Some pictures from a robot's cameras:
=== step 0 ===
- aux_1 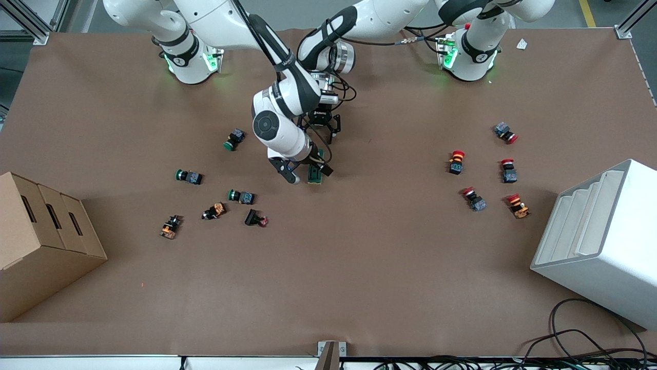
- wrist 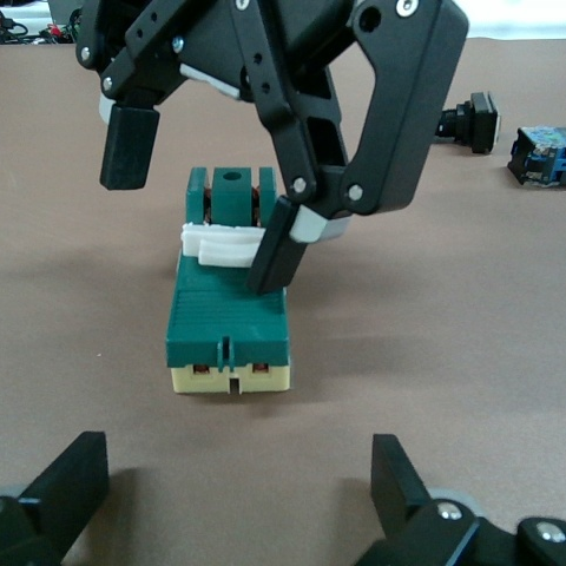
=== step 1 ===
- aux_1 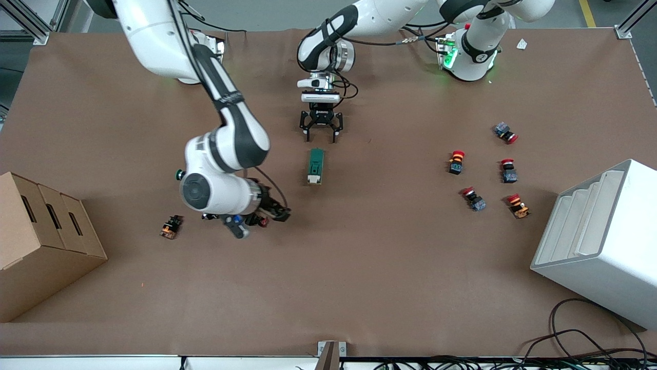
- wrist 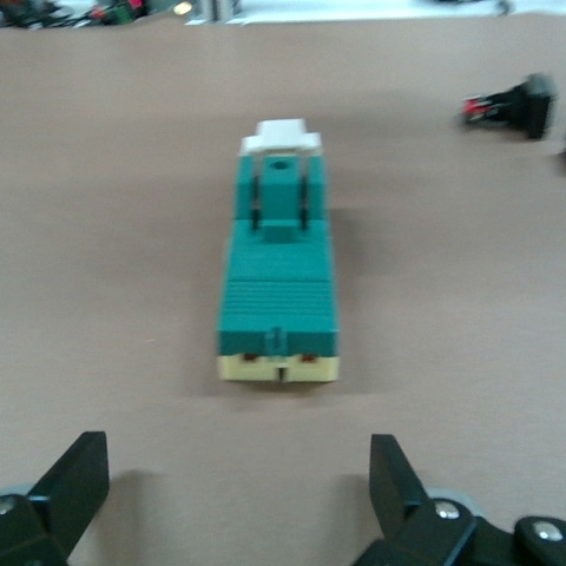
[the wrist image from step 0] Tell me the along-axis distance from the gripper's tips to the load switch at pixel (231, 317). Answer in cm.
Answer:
0.7 cm
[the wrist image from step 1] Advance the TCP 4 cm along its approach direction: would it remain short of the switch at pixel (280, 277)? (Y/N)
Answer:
N
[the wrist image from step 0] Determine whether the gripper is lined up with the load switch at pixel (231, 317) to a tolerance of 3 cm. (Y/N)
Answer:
N
